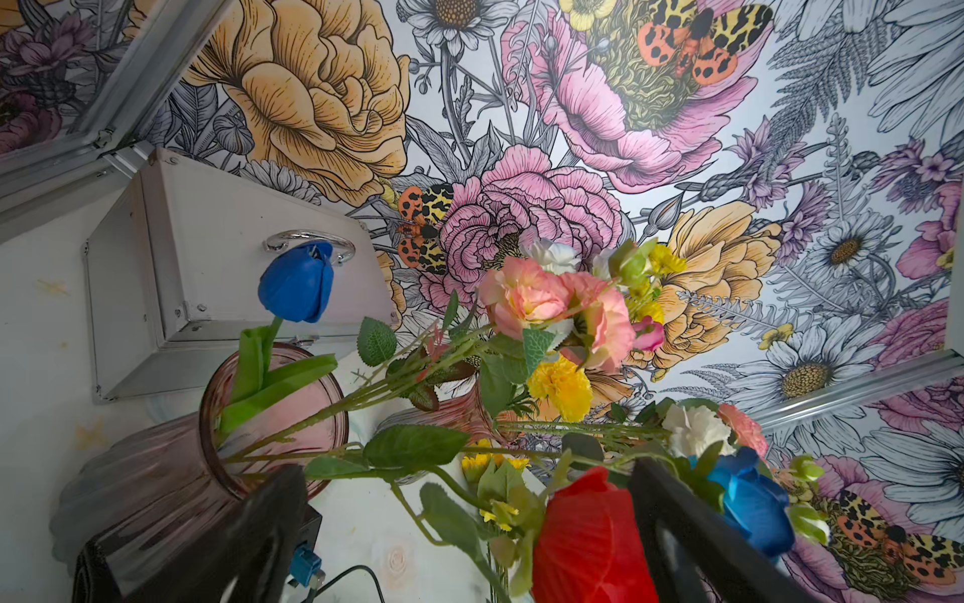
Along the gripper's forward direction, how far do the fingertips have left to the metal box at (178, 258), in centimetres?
Something like 17.9 centimetres.

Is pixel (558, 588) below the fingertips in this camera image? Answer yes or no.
Yes.

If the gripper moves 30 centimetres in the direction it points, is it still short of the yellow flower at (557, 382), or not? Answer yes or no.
No.

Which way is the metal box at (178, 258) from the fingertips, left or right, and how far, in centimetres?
About 22.3 centimetres to the left.

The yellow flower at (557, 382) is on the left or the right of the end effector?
I'd say right.

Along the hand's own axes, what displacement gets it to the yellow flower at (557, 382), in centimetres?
Shift 8.3 centimetres to the right, 13.3 centimetres down and 19.4 centimetres forward.

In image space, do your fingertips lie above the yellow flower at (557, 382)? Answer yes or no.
No.

